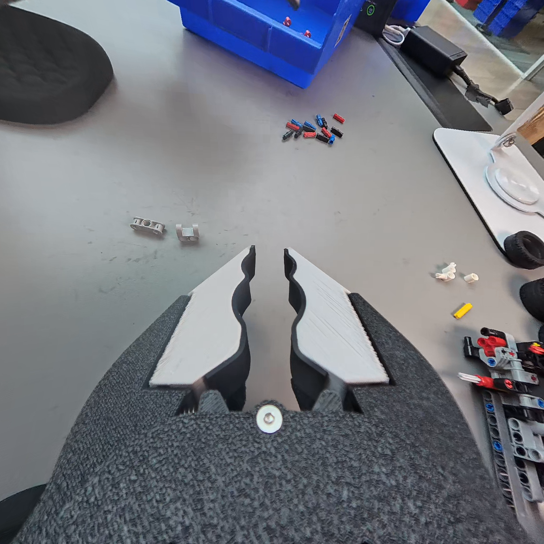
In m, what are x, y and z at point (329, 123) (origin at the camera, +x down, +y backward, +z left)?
(-0.189, -0.291, -0.073)

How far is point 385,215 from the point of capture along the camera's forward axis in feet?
0.803

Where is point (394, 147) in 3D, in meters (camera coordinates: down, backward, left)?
(-0.164, -0.300, -0.161)

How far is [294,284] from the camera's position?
10.3 centimetres

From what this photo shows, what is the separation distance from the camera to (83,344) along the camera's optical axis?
5.56 inches

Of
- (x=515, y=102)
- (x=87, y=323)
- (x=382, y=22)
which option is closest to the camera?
(x=87, y=323)

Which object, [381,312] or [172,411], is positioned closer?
[172,411]

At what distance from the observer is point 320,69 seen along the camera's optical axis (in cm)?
31.6

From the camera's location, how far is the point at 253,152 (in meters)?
0.241

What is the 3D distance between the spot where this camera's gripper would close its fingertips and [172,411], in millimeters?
111

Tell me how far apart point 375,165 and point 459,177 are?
0.394 feet

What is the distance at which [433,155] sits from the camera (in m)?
0.312

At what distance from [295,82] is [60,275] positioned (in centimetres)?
34.1

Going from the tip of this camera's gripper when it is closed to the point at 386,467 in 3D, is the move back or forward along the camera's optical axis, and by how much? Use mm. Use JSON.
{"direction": "back", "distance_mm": 108}

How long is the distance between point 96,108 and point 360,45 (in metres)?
0.448

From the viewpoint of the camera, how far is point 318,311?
0.087 metres

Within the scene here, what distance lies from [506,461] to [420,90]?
497mm

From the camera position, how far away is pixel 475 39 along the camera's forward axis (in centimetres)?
285.8

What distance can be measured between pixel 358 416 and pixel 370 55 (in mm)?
555

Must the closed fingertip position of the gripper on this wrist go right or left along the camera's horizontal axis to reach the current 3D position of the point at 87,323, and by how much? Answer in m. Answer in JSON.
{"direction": "left", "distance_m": 0.118}

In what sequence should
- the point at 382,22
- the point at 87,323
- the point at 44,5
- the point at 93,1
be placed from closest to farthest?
1. the point at 87,323
2. the point at 44,5
3. the point at 93,1
4. the point at 382,22

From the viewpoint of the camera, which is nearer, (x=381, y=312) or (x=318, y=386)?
(x=318, y=386)

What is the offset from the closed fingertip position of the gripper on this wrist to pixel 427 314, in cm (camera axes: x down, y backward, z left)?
(5.3, -5.2, -14.0)

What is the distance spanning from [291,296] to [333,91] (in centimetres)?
35.1

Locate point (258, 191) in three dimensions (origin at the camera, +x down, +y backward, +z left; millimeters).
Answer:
(-78, -221, 13)

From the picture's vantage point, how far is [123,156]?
0.204 meters

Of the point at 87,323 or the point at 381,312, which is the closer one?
the point at 87,323
